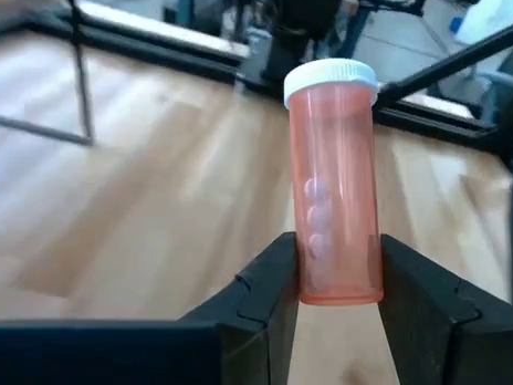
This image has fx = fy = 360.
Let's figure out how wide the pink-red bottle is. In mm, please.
approximately 22 millimetres
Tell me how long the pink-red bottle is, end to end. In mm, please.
approximately 65 millimetres
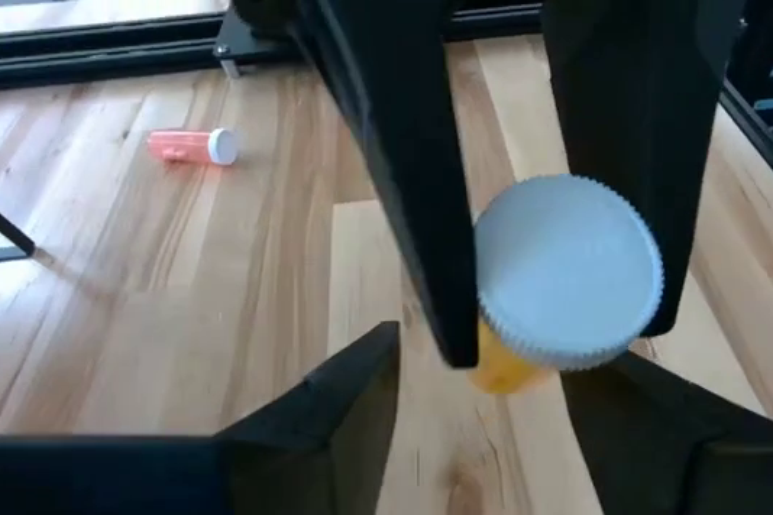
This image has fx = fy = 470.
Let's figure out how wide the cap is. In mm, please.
approximately 26 millimetres
